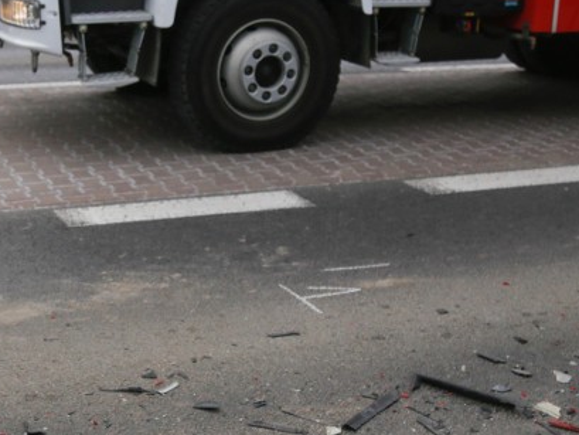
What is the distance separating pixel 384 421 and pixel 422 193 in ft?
10.5

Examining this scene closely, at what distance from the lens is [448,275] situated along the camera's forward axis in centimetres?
573

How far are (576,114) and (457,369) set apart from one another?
18.5ft

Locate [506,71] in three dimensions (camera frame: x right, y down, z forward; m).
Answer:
(2.20, -1.49, 11.70)

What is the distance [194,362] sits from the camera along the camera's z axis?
4539 millimetres

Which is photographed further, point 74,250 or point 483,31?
point 483,31

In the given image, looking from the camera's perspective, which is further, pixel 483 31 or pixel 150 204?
pixel 483 31

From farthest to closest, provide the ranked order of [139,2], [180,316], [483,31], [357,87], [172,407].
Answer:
[357,87], [483,31], [139,2], [180,316], [172,407]

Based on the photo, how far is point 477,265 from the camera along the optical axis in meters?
5.90

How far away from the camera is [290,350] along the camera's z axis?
4.71 meters

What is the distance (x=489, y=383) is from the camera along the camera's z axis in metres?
4.51

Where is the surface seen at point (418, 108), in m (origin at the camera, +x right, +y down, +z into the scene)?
(1.10, -0.94, 9.74)

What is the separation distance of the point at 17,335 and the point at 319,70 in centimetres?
382

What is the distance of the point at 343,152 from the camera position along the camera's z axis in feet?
26.6

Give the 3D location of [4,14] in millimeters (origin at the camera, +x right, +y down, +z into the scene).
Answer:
(-1918, -1370, 7381)

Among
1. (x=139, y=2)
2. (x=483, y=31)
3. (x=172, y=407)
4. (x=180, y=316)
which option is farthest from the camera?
(x=483, y=31)

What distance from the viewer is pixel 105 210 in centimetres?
649

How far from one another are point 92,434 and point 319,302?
64.4 inches

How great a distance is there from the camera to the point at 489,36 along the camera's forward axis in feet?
28.5

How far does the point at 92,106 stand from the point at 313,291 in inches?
175

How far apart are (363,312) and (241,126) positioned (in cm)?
289

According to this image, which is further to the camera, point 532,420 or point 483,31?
point 483,31

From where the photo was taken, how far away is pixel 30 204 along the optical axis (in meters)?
6.52
